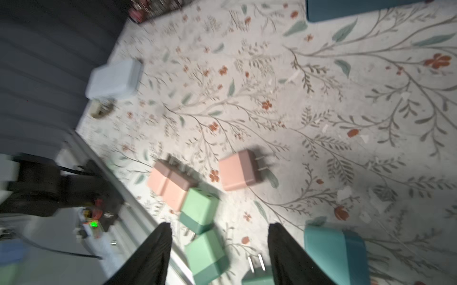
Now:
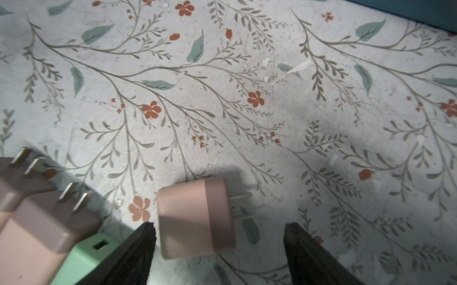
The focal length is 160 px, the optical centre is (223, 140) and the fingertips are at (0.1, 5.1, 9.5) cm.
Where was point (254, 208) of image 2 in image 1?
[273, 167]
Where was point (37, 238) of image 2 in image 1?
[177, 185]
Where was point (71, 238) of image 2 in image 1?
[188, 185]
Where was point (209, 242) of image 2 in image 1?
[243, 180]
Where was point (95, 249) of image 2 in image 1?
[197, 191]
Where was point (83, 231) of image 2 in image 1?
[192, 183]
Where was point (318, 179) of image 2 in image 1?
[314, 143]
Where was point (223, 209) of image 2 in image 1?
[248, 163]
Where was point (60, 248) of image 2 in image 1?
[185, 188]
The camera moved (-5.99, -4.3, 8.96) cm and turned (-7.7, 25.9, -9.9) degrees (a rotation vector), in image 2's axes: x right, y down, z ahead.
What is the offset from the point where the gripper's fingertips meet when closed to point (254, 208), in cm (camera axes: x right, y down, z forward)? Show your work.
In image 1: (273, 167)
Lens distortion: small
Without the rotation = (273, 167) rotated by (7.7, -25.9, 9.9) degrees = (196, 146)
Disparity in y = 146 - 208 = -62 px
Pixels from centre = 146 - 140 = 6 px
Depth = (focal length * move down - pixels from centre * move ahead) / disparity = (160 * (-4.3) - 6 * 8.96) / (-62) = (-688 - 53.76) / (-62) = -741.76 / (-62) = 12.0 cm
Right of the camera ~ 2.4 cm
Down from the camera ~ 4.8 cm
From the fingertips = (right, down, depth) - fingertips = (2.4, 4.8, 12.0) - (0.1, 5.1, 9.5) = (2.3, -0.3, 2.5) cm
If I closed now, would that point be between the fingertips? no
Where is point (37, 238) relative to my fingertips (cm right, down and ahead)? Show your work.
In image 1: (177, 185)
Lens distortion: small
Without the rotation = (177, 185) rotated by (7.7, -25.9, 9.9) degrees = (75, 154)
Disparity in y = 154 - 238 = -84 px
Pixels from centre = 154 - 140 = 14 px
Depth = (focal length * move down - pixels from centre * move ahead) / disparity = (160 * (-4.3) - 14 * 8.96) / (-84) = (-688 - 125.44) / (-84) = -813.44 / (-84) = 9.7 cm
Right of the camera ~ -11.3 cm
Down from the camera ~ 5.6 cm
From the fingertips = (right, down, depth) - fingertips = (-11.3, 5.6, 9.7) - (0.1, 5.1, 9.5) = (-11.4, 0.5, 0.2) cm
If I closed now, would that point be between the fingertips? no
